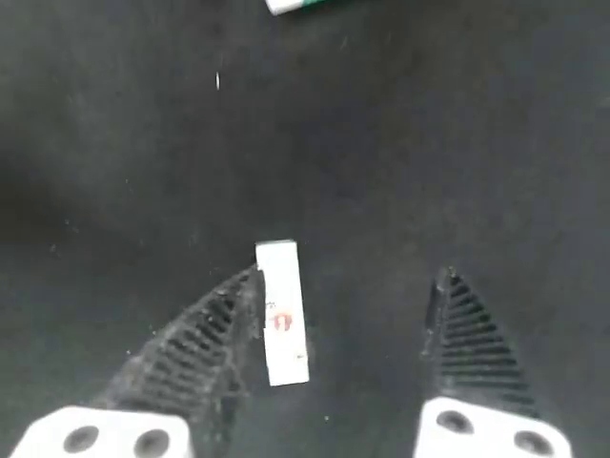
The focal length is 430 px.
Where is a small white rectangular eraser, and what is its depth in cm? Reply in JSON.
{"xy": [283, 313], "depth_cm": 18.9}
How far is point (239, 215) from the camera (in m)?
0.19
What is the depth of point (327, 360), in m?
0.20
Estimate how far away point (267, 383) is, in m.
0.20
